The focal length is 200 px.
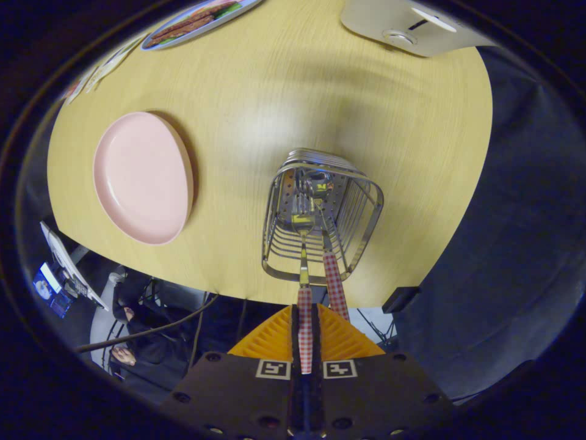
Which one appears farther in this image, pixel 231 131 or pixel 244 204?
pixel 244 204

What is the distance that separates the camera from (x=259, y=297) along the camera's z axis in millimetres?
331

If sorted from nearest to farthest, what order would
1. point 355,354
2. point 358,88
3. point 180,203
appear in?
point 355,354
point 358,88
point 180,203

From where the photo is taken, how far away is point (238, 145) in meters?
0.199

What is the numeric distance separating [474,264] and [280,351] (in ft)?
1.844

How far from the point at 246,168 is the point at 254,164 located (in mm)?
12

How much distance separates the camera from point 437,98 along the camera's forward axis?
141mm

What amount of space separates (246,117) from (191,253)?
24.3cm

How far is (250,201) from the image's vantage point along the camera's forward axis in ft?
0.769

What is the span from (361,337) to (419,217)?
213 millimetres

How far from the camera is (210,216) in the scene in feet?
0.814

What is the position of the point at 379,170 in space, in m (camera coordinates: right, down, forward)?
(0.098, -0.065, 0.203)

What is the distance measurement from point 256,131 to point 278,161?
0.047 metres

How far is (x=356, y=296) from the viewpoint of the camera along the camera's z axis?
1.045ft

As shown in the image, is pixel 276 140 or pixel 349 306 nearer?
pixel 276 140

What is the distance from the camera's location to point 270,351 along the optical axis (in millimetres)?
79

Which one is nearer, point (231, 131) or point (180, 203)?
point (231, 131)

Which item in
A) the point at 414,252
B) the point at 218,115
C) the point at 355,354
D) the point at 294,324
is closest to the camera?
the point at 355,354

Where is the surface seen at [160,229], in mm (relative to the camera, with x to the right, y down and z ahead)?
(-207, 15, 254)

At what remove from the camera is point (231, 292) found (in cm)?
32.9

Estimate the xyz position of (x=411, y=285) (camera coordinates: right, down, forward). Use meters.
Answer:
(0.221, 0.142, 0.301)

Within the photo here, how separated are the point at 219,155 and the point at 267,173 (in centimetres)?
6.3

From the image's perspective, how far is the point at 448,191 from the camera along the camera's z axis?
0.669ft
